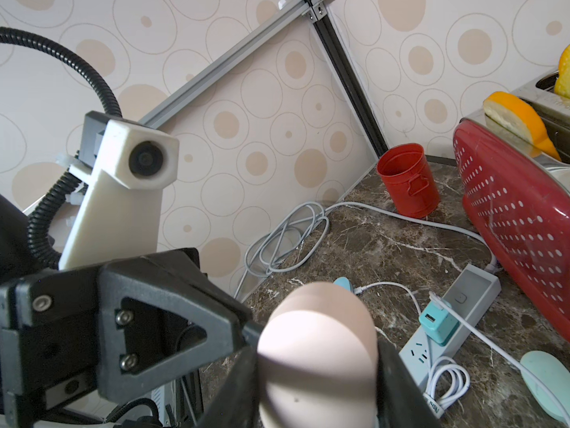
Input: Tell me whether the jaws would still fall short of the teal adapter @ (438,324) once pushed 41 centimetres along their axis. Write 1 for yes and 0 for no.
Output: 0
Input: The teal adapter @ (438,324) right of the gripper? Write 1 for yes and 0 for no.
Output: 1
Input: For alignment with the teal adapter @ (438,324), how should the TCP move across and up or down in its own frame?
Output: right: 14.3 centimetres, then down: 17.0 centimetres
